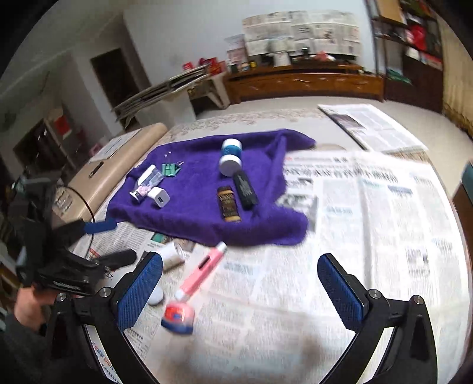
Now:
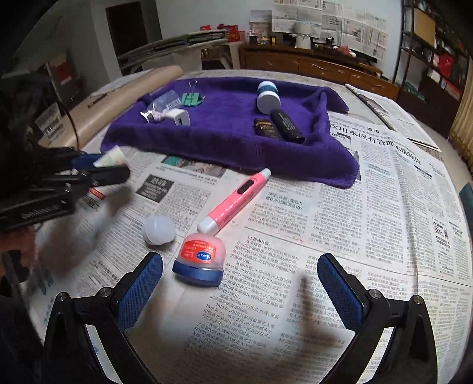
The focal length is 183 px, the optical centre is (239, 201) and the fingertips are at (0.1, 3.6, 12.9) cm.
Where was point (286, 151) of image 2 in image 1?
[233, 230]
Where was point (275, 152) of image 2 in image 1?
[225, 231]
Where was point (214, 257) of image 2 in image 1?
[184, 317]
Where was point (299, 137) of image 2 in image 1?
[252, 204]
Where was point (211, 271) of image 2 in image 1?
[183, 326]
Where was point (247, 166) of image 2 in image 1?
[208, 241]
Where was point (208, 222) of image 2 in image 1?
[180, 293]
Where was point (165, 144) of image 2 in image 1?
[149, 225]
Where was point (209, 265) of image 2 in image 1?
[183, 322]
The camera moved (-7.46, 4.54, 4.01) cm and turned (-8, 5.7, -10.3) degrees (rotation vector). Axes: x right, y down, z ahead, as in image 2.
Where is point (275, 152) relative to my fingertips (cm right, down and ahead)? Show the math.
Match in image 1: (225, 231)
Lens distortion: small
With the camera's turn undone = (225, 231) rotated by (8, -5.7, 10.3) degrees = (204, 201)
Parallax in x = 204 - 275 = -71 px
Pixels from centre = 204 - 239 = -35 px
Depth = (focal length × move right - pixels from centre × move ahead) / parallax = (183 × (-7.46) - (-35) × 4.01) / (-71) = (-1365.18 - (-140.35)) / (-71) = -1224.83 / (-71) = 17.3 cm
Right of the camera ≈ 3.5 cm
Down from the camera ≈ -4.9 cm
Offset = (right, down, depth) - fingertips = (3.5, -4.9, 17.3) - (0.1, 3.6, 12.9) = (3.4, -8.5, 4.4) cm
Would closing now pinch that exact spot? no
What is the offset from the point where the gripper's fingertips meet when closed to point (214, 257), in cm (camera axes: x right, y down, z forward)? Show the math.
Match in image 1: (184, 317)
Lens distortion: too large to triangulate
Depth ≈ 12.1 cm
Right of the camera = (x - centre x) × depth / focal length = (214 - 239) × 12.1 / 183 = -1.7 cm
Down from the camera = (y - centre y) × depth / focal length = (257 - 201) × 12.1 / 183 = 3.7 cm
Offset = (right, down, depth) - fingertips = (-1.7, 3.7, 12.1) - (0.1, 3.6, 12.9) = (-1.8, 0.1, -0.8) cm
Would closing now pinch that exact spot? yes
